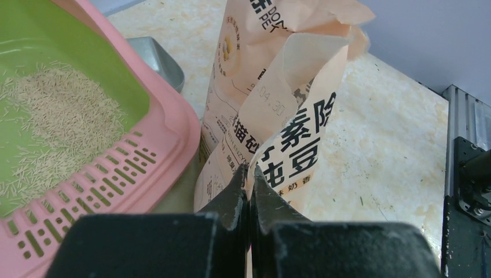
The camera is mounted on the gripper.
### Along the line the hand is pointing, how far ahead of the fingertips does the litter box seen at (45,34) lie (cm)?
The litter box seen at (45,34) is 27.7 centimetres ahead.

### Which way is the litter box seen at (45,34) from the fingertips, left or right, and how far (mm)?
Should be 307 millimetres to the left.

